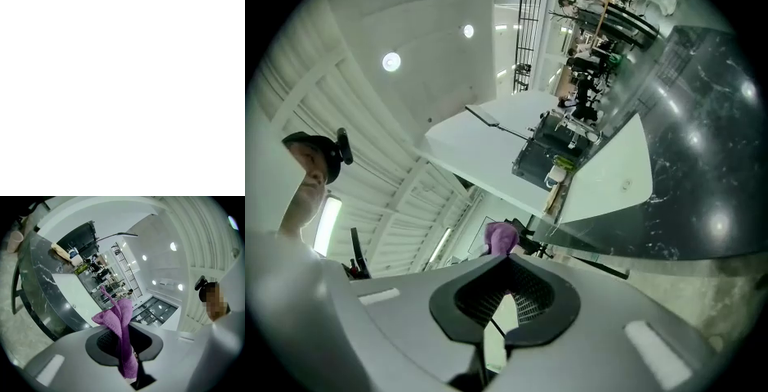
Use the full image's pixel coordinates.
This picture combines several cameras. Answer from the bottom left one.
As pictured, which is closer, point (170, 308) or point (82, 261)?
point (82, 261)

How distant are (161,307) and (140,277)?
393.3cm

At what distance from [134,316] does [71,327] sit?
20.201ft

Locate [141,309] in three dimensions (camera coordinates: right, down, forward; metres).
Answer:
(2.187, 1.617, 6.002)

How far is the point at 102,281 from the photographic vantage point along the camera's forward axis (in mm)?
3707

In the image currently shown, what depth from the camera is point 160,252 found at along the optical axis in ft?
11.801

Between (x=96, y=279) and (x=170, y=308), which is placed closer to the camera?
(x=96, y=279)

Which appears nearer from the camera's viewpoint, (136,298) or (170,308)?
(170,308)

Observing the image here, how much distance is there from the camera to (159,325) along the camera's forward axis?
3815mm

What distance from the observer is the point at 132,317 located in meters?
5.725

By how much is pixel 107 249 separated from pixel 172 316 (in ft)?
21.790

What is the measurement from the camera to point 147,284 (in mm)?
7062

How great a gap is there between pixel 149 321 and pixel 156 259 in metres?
5.595

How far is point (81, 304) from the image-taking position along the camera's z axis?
30.7 cm

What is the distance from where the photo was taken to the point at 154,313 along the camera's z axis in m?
4.860

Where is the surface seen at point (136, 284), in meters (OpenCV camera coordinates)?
(1.785, -1.226, 6.635)

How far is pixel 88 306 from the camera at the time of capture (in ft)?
1.247
